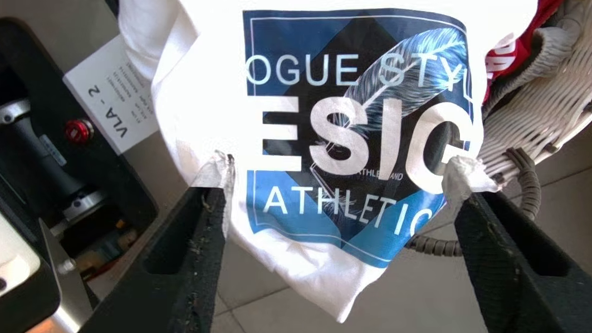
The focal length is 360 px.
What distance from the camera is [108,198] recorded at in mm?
421

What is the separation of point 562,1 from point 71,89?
17.94 inches

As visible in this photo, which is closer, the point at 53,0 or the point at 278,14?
the point at 278,14

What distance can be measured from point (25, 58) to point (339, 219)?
0.390m

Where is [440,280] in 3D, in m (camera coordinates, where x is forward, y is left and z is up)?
(0.643, -0.264, -0.210)

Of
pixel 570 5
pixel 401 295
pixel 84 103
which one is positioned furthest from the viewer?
pixel 401 295

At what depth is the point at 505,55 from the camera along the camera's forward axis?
26.7cm

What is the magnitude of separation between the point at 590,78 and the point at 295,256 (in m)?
0.249

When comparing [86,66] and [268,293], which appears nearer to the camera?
[86,66]

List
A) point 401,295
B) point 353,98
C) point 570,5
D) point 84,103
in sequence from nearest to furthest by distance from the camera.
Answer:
point 353,98, point 570,5, point 84,103, point 401,295

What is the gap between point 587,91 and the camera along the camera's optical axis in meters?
0.249

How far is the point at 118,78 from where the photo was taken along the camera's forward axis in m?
0.368

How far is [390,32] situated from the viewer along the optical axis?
0.165 meters

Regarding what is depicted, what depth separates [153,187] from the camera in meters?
0.401

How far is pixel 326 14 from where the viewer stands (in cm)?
16.7

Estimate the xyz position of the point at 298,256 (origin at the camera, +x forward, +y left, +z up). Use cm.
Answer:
(18.3, -0.1, -4.6)

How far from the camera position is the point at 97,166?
0.408 meters

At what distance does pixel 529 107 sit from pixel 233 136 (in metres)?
0.251

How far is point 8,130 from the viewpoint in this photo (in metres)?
0.420

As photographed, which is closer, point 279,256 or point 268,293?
point 279,256

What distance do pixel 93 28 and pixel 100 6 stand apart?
0.022 m

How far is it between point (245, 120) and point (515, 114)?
0.785 feet

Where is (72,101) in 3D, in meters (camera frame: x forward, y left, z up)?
(0.386, 0.233, 0.068)
